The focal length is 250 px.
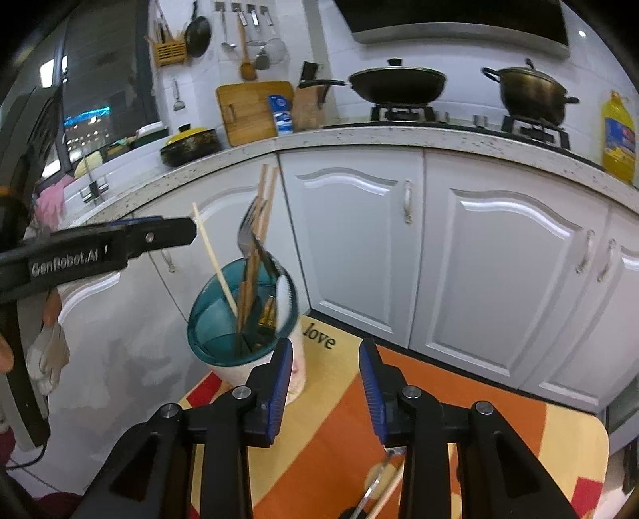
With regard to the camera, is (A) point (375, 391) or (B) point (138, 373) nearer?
(A) point (375, 391)

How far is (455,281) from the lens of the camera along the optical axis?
0.564 metres

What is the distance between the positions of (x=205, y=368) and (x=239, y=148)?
67.0 cm

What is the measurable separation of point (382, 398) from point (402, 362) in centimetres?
23.6

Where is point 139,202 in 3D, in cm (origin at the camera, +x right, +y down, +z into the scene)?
(-39.1, -17.4, 40.4)

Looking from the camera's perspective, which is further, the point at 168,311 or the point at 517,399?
the point at 168,311

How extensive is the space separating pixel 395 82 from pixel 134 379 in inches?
43.59

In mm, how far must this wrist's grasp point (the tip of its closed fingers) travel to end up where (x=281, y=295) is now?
90

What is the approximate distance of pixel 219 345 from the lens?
23.3cm

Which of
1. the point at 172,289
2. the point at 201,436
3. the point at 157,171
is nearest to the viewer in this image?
the point at 201,436

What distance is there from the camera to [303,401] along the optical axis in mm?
271

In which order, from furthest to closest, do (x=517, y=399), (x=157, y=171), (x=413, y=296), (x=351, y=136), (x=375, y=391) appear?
(x=157, y=171) → (x=413, y=296) → (x=351, y=136) → (x=517, y=399) → (x=375, y=391)

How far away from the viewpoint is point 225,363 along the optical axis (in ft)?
0.627

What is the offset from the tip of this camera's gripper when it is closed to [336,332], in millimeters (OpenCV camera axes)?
(21, 35, 223)

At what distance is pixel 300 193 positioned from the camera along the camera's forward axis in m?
0.730

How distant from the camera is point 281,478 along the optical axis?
193mm

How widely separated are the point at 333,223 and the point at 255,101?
657 millimetres

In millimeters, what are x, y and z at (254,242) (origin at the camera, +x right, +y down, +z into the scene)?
(-66, -41, 236)

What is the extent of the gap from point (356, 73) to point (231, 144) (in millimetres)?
540

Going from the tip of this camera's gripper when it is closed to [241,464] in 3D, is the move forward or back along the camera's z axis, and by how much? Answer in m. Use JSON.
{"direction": "back", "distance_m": 0.076}

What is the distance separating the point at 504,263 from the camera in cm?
44.8

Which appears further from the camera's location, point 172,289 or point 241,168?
point 241,168

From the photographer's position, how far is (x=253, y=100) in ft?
2.576

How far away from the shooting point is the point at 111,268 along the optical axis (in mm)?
76

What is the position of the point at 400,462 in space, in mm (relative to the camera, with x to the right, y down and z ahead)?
(80, 181, 191)

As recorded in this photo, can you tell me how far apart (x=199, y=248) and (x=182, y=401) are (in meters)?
0.419

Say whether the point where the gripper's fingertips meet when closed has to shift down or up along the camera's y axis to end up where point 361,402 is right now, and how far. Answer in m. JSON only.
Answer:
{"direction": "down", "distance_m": 0.101}
